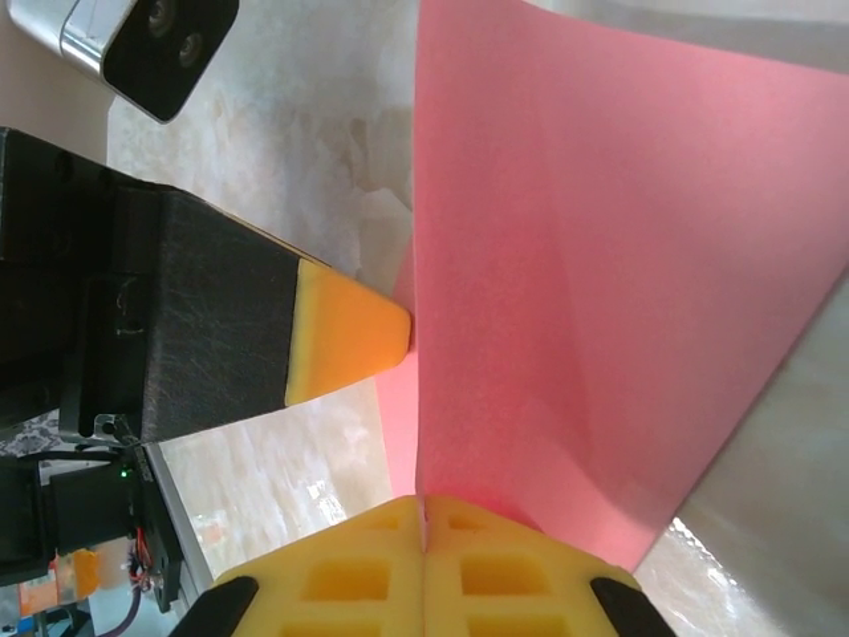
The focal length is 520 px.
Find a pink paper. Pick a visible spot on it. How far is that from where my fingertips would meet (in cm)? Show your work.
Where the fingertips would meet: pixel (428, 521), depth ≈ 9.3 cm
Pink paper: pixel (597, 266), depth ≈ 10.1 cm
Forward = object depth - fingertip depth = 10.1 - 9.3 = 0.8 cm
Right of the fingertips ≈ 3.3 cm
Down from the fingertips ≈ -4.7 cm
Total distance = sqrt(forward^2 + right^2 + down^2) = sqrt(0.8^2 + 3.3^2 + (-4.7)^2) = 5.8 cm
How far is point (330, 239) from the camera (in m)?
0.179
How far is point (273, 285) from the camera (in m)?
0.114
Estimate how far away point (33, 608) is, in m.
0.671
